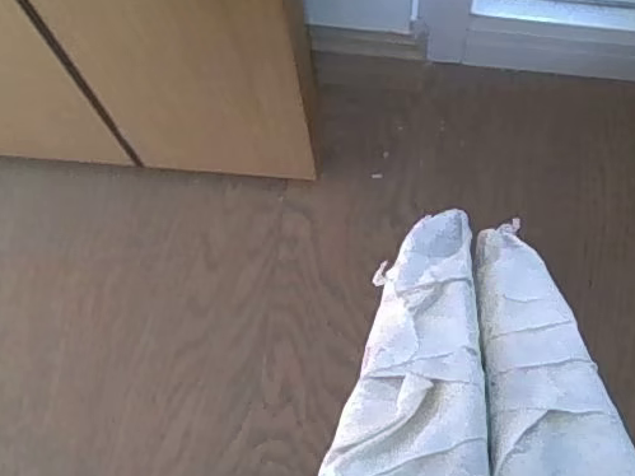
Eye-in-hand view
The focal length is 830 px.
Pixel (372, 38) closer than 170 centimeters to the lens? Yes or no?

Yes

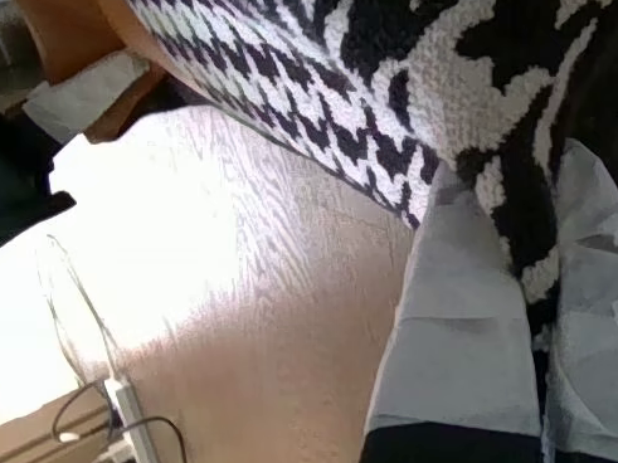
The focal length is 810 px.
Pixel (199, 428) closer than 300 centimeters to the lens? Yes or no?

Yes

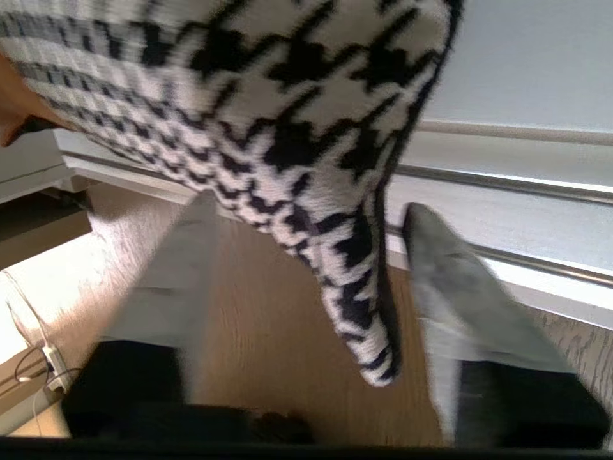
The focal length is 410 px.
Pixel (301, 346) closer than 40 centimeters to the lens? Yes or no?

No

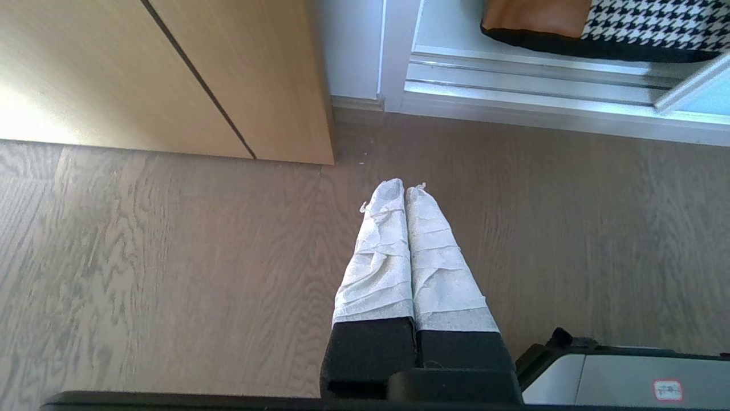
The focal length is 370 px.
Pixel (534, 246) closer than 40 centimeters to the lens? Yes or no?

No

